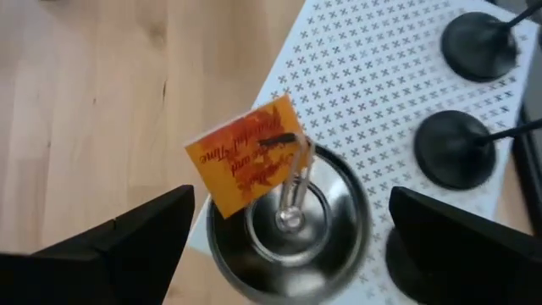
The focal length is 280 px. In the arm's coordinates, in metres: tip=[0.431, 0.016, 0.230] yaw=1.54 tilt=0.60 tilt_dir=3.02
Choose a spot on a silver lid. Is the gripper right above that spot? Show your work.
Silver lid: pixel (284, 215)
Spot straight below the gripper: (275, 207)
Gap right in the image ≈ 0.005 m
Gap up in the image ≈ -0.007 m
Image right, in the arm's axes = (cos(yaw), sin(yaw)) = (cos(1.54), sin(1.54)) = (0.031, 1.000)
Image up, in the arm's axes = (-sin(yaw), cos(yaw)) = (-1.000, 0.031)
Move = gap right · image right + gap up · image up = 0.005 · (0.031, 1.000) + (-0.007) · (-1.000, 0.031) = (0.007, 0.005) m
Target = tip + move = (0.431, 0.016) + (0.007, 0.005) = (0.438, 0.021) m
Length of the move = √(0.007² + 0.005²) = 0.009 m
Lined up (within 0.02 m)? 0.009 < 0.02, so yes
